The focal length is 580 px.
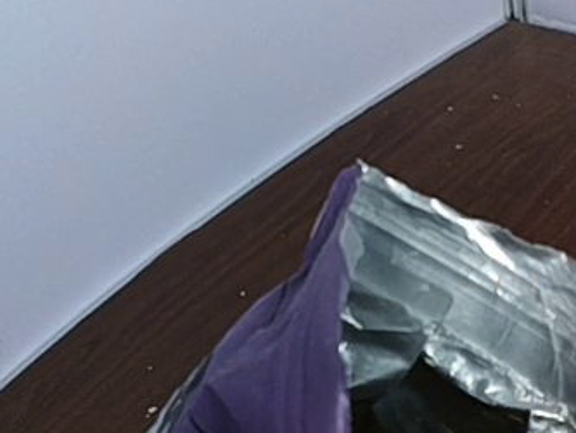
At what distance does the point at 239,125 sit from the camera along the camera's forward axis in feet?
2.22

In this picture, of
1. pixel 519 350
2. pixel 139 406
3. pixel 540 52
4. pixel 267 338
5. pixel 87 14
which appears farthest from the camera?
pixel 540 52

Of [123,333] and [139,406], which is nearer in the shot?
[139,406]

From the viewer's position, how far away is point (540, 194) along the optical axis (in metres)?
0.52

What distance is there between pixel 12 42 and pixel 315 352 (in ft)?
1.72

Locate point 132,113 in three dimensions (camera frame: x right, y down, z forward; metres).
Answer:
(-0.165, -0.109, 0.598)

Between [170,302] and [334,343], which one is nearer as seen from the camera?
[334,343]

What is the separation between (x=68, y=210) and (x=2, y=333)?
0.15 m

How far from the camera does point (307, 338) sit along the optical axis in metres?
0.10

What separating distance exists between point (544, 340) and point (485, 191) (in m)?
0.41

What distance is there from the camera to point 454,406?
0.562ft

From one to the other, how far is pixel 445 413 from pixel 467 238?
0.06 metres

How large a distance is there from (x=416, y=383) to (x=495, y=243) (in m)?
0.05

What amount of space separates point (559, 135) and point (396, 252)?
48.5 centimetres

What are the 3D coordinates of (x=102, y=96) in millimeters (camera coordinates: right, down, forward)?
(-191, -124, 573)

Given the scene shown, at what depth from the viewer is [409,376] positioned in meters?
0.18

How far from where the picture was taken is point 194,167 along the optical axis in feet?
2.16

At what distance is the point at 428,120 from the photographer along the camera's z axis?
2.237 feet

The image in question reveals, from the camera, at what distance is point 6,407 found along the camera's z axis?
0.54m

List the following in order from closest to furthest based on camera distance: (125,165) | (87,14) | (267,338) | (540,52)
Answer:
(267,338) → (87,14) → (125,165) → (540,52)

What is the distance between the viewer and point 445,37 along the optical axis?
81.2cm

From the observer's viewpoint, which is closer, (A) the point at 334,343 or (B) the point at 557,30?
(A) the point at 334,343

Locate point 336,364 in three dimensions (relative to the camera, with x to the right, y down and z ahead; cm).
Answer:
(0.8, 2.4, 9.1)
